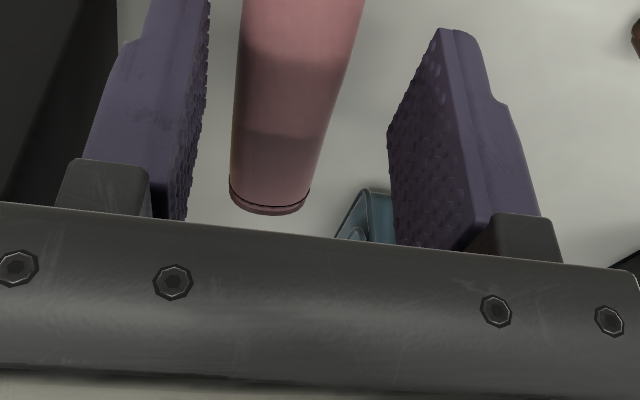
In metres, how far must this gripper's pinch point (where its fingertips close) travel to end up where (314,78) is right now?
0.017

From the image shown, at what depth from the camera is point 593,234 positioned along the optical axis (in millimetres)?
310

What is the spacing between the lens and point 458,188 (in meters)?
0.096

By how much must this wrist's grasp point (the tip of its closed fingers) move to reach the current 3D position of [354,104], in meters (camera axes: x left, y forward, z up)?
(-0.017, 0.089, 0.008)

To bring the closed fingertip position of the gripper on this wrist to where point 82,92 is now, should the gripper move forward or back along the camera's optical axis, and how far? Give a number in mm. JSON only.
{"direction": "forward", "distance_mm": 20}

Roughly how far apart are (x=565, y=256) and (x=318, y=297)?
31.4 centimetres

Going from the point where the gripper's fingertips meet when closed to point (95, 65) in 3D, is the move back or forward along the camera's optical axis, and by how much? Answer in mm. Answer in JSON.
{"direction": "forward", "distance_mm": 31}

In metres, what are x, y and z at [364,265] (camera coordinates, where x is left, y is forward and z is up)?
(-0.006, 0.070, -0.009)

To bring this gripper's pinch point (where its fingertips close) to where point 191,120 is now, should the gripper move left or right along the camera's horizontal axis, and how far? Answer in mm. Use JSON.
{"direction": "left", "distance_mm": 23}

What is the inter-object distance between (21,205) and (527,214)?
7.8cm

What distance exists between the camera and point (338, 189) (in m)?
0.269

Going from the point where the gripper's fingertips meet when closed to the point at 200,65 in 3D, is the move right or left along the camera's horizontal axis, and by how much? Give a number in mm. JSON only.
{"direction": "left", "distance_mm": 23}

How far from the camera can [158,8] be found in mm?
99

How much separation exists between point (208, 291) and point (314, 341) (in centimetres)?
1.4

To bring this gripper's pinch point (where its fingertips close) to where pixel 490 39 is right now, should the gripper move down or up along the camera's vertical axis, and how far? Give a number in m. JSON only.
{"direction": "up", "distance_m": 0.026}

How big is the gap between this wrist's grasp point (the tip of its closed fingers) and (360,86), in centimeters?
8.3

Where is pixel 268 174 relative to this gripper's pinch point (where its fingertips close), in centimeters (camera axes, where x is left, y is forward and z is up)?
(1.2, 1.4, -2.6)

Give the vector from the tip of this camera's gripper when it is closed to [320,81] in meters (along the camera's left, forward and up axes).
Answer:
(-0.002, -0.014, -0.007)

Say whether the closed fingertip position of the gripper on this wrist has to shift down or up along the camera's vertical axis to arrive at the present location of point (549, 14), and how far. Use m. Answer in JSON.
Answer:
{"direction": "up", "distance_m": 0.032}

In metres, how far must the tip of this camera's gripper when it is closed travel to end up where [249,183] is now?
0.038
